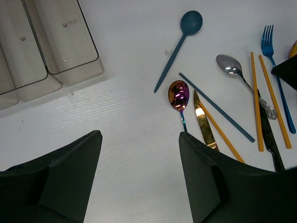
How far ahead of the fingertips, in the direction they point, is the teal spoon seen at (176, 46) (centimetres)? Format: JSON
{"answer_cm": 23.6}
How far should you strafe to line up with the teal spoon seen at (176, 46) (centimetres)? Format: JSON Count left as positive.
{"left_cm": -6.1}
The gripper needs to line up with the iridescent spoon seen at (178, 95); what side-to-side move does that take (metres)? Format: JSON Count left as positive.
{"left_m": -0.060}
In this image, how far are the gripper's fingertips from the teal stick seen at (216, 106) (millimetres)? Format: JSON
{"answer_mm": 230}
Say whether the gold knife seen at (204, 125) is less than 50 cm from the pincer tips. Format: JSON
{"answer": true}
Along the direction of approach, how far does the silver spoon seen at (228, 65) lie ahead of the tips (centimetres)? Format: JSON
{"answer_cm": 20.4}
